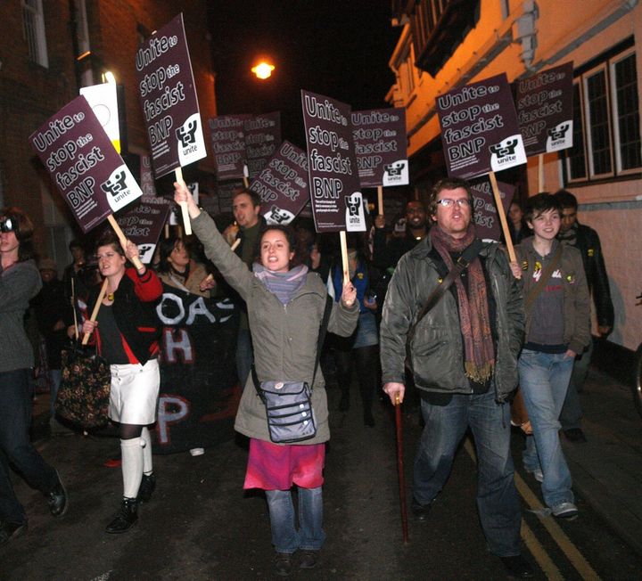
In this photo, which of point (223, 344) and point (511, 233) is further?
point (511, 233)

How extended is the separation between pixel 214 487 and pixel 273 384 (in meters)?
1.99

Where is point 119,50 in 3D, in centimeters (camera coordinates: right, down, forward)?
(-486, -581, 1606)

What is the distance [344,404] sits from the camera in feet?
25.2

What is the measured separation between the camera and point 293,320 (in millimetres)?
4051

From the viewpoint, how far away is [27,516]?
5.21 m

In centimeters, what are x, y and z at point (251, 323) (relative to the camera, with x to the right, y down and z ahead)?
(-43, 20, 415)

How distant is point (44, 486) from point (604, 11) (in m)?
8.14

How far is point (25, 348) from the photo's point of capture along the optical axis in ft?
15.8

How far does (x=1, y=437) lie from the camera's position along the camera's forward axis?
15.4 feet

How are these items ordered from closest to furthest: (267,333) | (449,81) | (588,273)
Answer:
1. (267,333)
2. (588,273)
3. (449,81)

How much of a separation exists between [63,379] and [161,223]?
8.99 feet

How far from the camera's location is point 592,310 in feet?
30.2

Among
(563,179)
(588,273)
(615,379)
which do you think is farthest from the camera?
(563,179)

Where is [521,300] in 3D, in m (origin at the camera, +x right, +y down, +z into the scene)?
(1.27, 0.06, 4.20)

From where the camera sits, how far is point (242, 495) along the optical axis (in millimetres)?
5367

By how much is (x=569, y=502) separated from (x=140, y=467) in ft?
10.1

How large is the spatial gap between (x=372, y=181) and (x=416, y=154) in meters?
13.9

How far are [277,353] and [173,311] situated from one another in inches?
98.5

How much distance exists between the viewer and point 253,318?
4.12 m

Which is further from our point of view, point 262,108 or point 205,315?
point 262,108

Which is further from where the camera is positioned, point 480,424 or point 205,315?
point 205,315

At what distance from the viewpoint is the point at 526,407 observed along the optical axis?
15.8 feet
